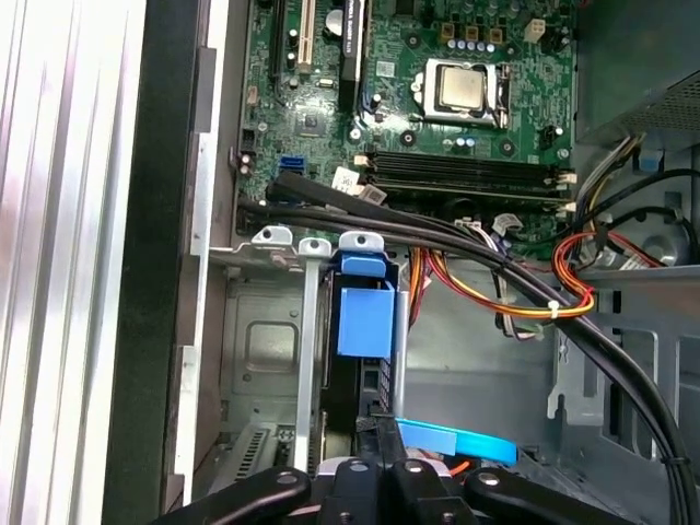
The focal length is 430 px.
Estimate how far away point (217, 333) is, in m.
0.288
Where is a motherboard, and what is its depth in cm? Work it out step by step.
Pixel: (439, 101)
Endpoints: (243, 111), (571, 121)
Size in the image = √((571 − 243)² + (121 − 111)²) = 328 px
Real size ≈ 24.5 cm
Distance = focal length × real size ÷ size in the image = 430 × 24.5 ÷ 328 = 32.1 cm
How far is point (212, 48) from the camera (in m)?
0.156
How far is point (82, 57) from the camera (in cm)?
32.1
